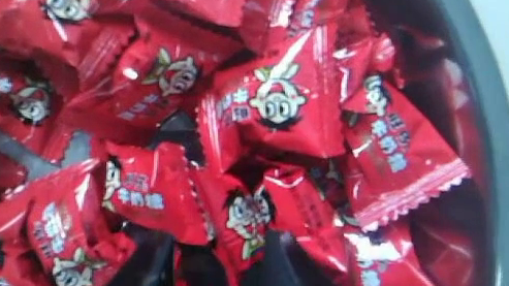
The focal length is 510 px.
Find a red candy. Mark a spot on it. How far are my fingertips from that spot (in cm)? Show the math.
Where the fingertips would meet: pixel (219, 267), depth ≈ 12.0 cm
Red candy: pixel (402, 164), depth ≈ 13.0 cm
Ahead = object depth - fingertip depth = 13.0 - 12.0 = 1.0 cm
Right of the fingertips ≈ 4.6 cm
Down from the fingertips ≈ -2.4 cm
Total distance = sqrt(ahead^2 + right^2 + down^2) = sqrt(1.0^2 + 4.6^2 + (-2.4)^2) = 5.3 cm
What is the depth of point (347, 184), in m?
0.135
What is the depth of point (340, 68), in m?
0.125
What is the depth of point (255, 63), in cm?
12.6
